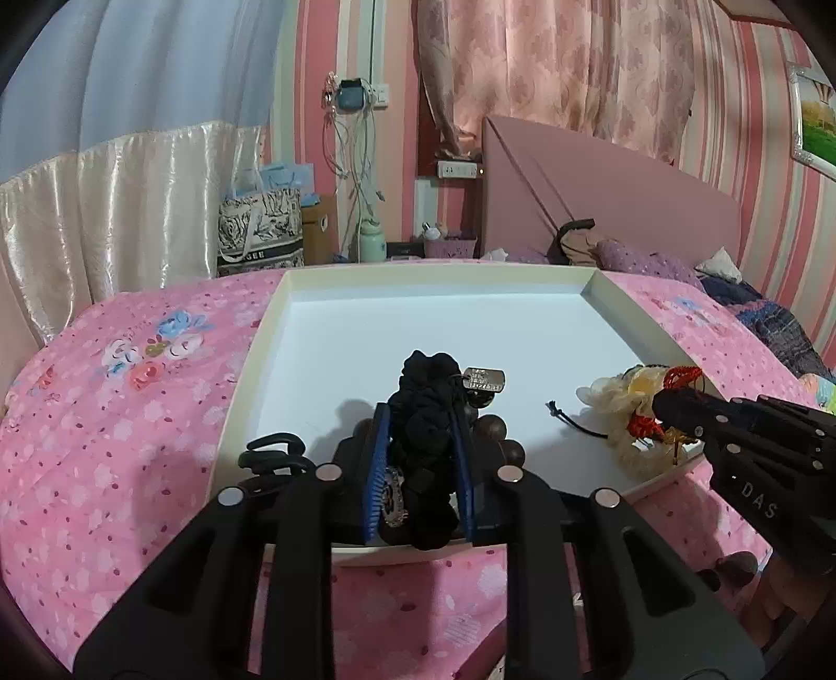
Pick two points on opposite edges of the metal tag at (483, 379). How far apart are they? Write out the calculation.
True size ~ 1.7 cm
Edge pixels: (463, 378), (505, 381)
Apparent size = sqrt((505 - 463)**2 + (381 - 378)**2) = 42 px
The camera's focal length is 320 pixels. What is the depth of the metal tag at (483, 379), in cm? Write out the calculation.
Distance from the camera = focal length * true size / apparent size = 320 * 1.7 / 42 = 13.0 cm
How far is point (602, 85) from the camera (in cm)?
86.5
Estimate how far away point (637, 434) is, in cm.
16.1
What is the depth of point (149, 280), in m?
0.46
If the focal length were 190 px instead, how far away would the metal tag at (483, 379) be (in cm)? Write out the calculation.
Distance from the camera = focal length * true size / apparent size = 190 * 1.7 / 42 = 7.7 cm
